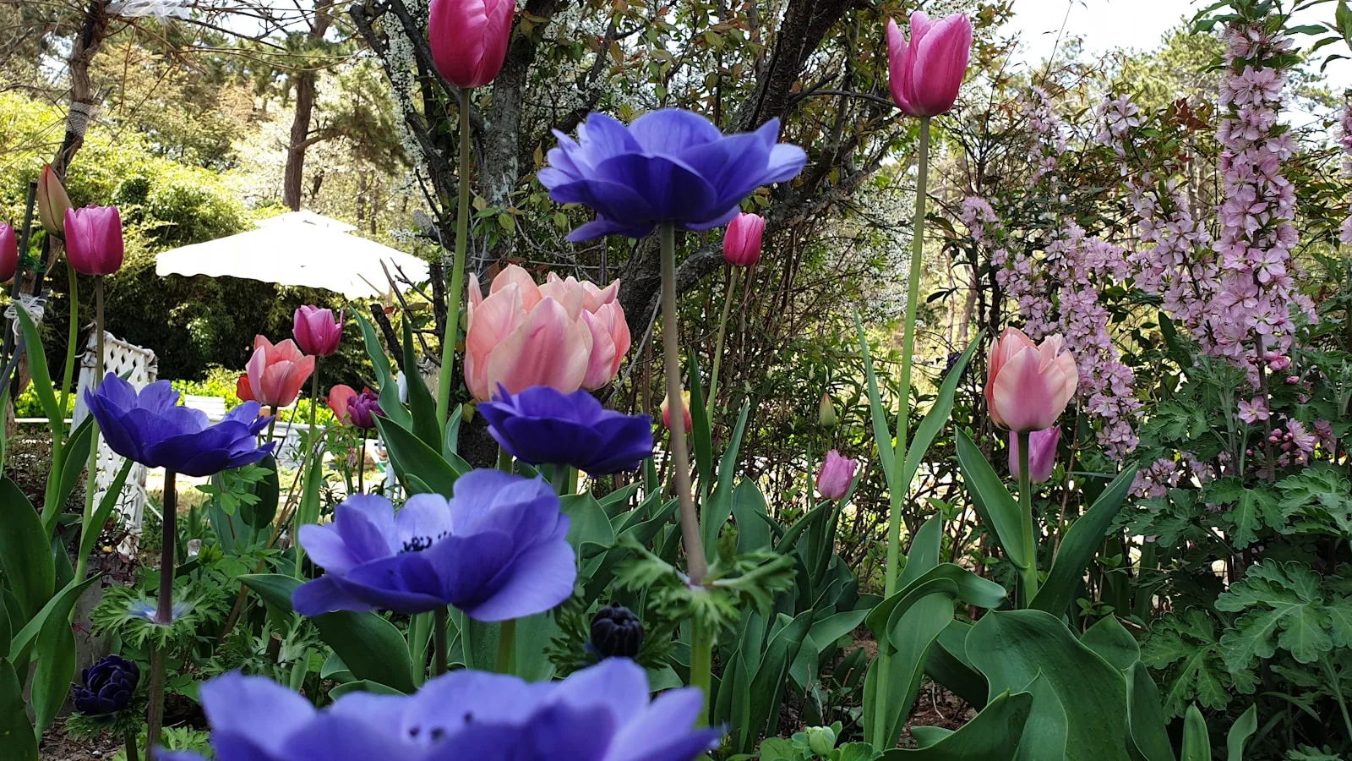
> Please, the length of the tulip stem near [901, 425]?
~42 cm
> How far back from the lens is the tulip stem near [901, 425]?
~75 cm
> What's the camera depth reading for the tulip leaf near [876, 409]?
~77 cm
